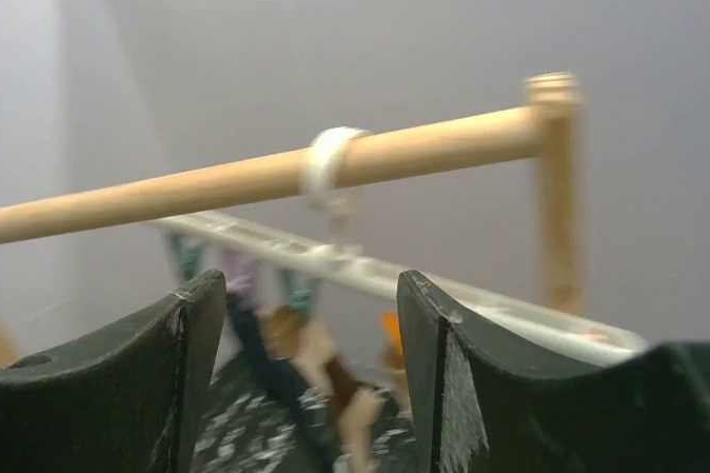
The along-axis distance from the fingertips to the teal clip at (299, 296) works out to 11 cm.
